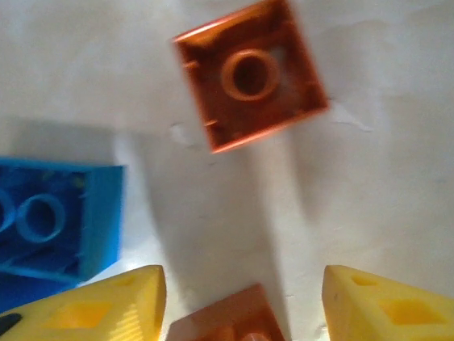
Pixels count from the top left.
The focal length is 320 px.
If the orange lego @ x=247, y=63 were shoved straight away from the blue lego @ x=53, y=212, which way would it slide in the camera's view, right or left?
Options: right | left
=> right
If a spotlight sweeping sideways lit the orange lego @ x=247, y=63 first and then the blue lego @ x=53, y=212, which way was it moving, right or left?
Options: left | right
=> left
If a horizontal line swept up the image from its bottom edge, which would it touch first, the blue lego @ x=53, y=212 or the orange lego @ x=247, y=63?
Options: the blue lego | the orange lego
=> the blue lego
